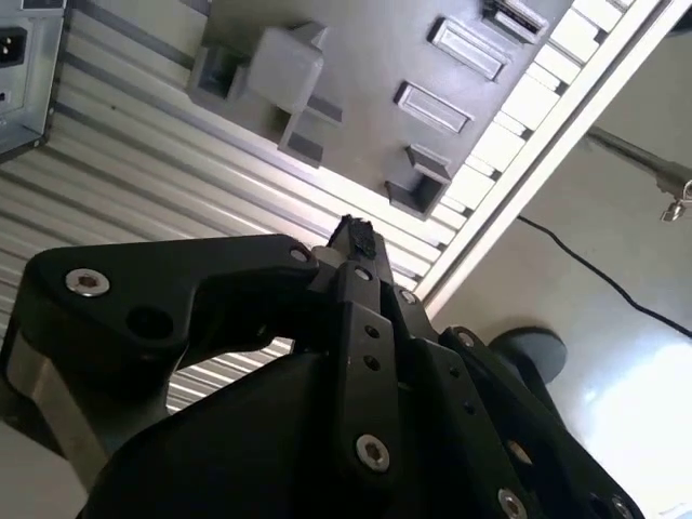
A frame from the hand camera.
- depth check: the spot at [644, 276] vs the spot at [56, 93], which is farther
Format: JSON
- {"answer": "spot at [644, 276]"}
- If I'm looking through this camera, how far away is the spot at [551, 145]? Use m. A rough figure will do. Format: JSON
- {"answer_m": 0.35}
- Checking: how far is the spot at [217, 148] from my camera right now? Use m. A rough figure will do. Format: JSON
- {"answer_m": 0.35}
